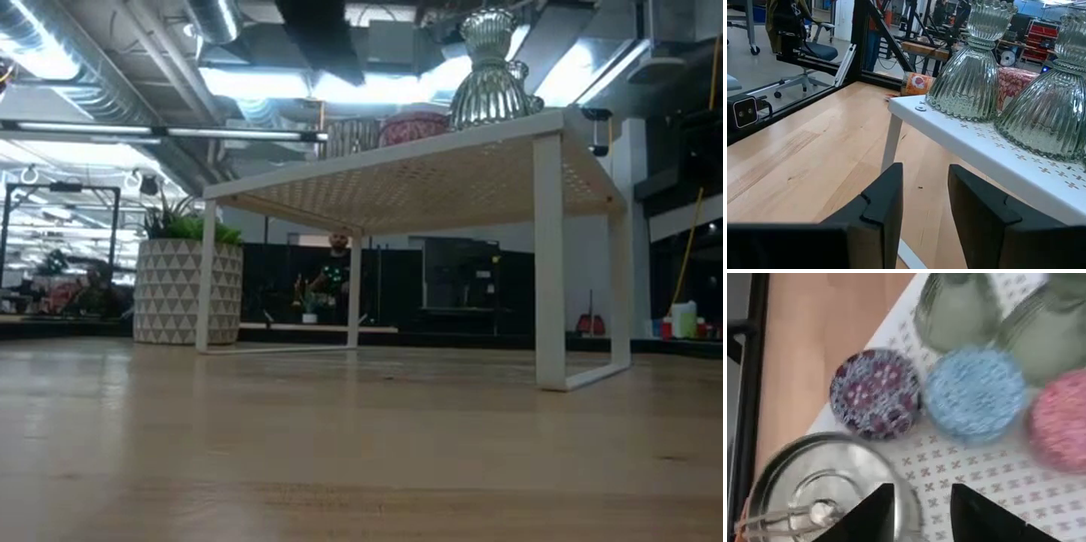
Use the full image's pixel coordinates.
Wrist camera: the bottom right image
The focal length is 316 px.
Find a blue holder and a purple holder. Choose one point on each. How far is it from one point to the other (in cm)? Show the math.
Blue holder: pixel (976, 392), depth ≈ 19.7 cm
Purple holder: pixel (876, 391), depth ≈ 20.7 cm
Offset across the image ≈ 6.3 cm
Depth offset = 20.7 - 19.7 = 1.0 cm
Total distance = sqrt(offset across the image^2 + depth offset^2) = sqrt(6.3^2 + 1.0^2) = 6.4 cm
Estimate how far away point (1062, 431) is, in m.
0.182
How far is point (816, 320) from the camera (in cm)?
47.7
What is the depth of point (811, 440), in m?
0.208
